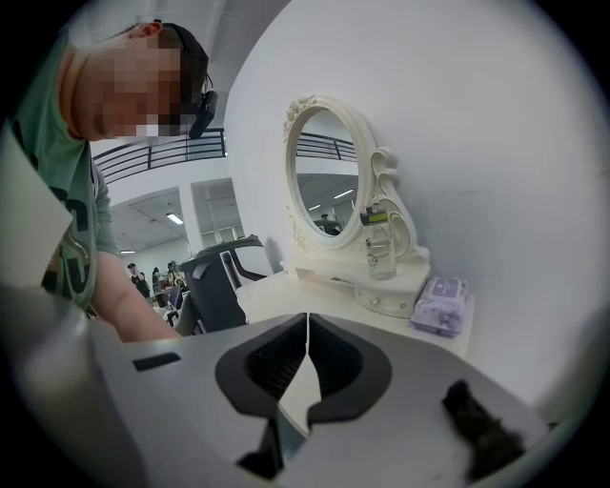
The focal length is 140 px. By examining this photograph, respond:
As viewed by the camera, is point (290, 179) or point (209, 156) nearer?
point (290, 179)

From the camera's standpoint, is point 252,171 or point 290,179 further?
point 252,171

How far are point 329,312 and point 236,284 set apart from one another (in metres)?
0.820

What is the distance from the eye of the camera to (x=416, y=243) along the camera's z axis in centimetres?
33.7

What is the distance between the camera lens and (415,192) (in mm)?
312

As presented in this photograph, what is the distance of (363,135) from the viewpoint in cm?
34.9

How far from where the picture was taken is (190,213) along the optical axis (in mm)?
2087

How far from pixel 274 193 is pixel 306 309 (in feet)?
2.723

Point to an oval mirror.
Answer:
(329, 176)

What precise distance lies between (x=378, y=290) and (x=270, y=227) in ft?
3.661

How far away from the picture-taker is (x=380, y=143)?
1.106 feet

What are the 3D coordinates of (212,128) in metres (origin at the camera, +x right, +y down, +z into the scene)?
(-2.191, -2.657, 2.393)

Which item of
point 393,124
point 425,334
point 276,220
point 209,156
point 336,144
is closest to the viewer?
point 425,334

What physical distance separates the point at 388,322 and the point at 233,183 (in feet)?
10.083

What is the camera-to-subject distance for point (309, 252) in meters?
0.792

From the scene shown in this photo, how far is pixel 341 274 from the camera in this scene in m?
0.438

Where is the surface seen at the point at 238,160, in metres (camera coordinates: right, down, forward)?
(-0.948, -1.148, 1.702)

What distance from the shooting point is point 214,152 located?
2466mm
